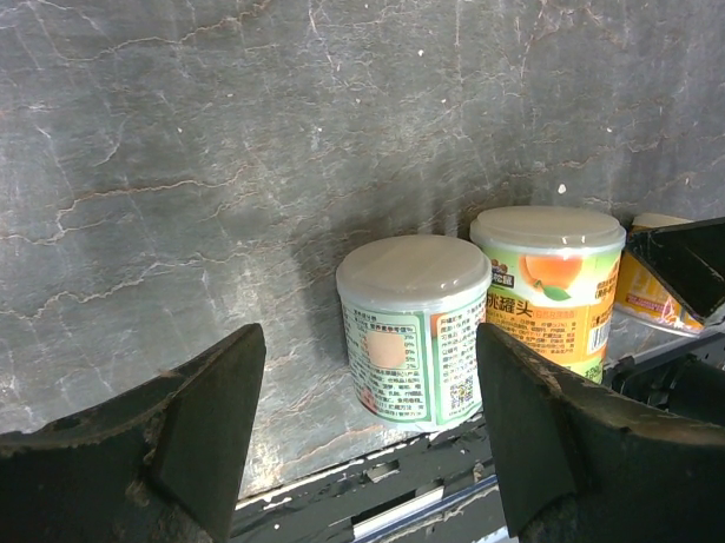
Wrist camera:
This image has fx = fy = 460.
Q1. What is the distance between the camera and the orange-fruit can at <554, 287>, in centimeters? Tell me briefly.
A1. 21.0 cm or so.

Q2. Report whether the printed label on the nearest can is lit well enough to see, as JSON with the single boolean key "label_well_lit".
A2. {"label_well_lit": true}

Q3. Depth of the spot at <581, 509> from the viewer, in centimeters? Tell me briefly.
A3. The depth is 7.1 cm.

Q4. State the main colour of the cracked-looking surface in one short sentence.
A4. The surface is mainly grey.

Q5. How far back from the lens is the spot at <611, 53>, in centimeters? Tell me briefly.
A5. It's about 28.3 cm away.

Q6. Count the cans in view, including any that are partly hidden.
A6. Three cans

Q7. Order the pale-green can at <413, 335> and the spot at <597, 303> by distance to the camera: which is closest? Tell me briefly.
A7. Going with the pale-green can at <413, 335>.

